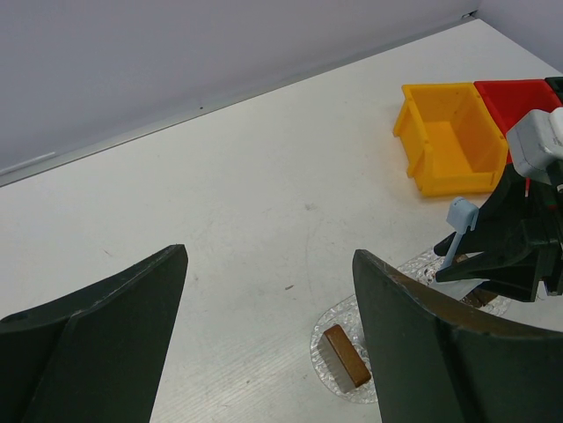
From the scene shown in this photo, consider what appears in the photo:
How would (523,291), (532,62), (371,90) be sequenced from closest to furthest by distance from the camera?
1. (523,291)
2. (371,90)
3. (532,62)

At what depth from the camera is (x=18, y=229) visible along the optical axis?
494 millimetres

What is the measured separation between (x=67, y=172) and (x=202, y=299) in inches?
12.42

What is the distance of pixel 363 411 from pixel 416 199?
1.006 ft

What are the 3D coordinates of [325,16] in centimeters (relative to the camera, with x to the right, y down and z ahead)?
(8.5, -36.9, 63.8)

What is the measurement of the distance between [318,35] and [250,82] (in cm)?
16.1

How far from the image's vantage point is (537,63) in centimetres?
71.0

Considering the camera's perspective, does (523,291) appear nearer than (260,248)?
Yes

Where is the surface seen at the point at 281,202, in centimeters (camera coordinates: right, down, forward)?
(0.4, -2.0, 52.5)

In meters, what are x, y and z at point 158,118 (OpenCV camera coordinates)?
(-0.217, -0.173, 0.618)

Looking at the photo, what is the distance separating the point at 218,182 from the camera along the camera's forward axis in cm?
54.1

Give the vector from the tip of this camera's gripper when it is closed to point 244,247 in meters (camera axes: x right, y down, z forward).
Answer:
(-0.045, 0.027, 0.336)

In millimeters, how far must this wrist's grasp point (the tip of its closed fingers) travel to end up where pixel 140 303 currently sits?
60

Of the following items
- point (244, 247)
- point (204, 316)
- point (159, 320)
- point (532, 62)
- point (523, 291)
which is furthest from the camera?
point (532, 62)

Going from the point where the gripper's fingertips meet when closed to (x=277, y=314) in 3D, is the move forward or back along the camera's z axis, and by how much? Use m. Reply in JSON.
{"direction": "forward", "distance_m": 0.289}

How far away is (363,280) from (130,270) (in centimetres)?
8.1

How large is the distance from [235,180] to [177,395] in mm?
306

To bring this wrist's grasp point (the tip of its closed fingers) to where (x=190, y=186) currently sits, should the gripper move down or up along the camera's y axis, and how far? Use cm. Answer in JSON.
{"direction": "up", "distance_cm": 6.2}

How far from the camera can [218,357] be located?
0.41m

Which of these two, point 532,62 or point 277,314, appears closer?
point 277,314

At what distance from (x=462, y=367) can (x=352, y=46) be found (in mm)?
786

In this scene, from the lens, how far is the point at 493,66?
70.2 cm

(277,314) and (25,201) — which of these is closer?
(277,314)

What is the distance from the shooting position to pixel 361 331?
0.42 m

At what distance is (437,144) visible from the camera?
58.6cm

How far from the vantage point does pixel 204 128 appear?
0.60 m

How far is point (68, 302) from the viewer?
0.09 meters
